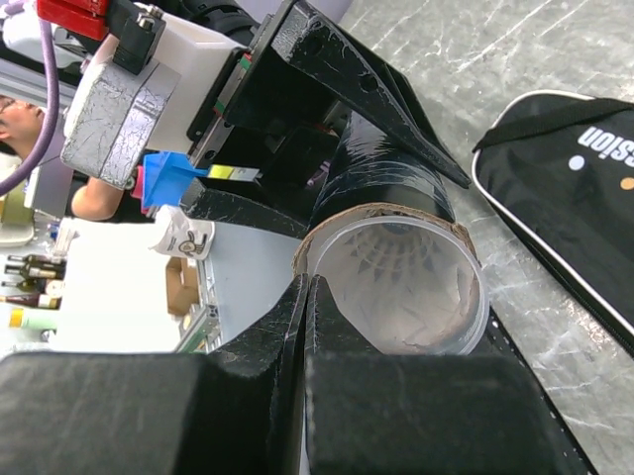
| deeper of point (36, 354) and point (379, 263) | point (379, 263) |
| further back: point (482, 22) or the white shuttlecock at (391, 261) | point (482, 22) |
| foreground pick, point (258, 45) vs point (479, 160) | point (258, 45) |
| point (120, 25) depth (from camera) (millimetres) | 124 |
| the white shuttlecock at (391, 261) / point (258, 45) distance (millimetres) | 105 |
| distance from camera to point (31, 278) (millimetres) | 2305 |
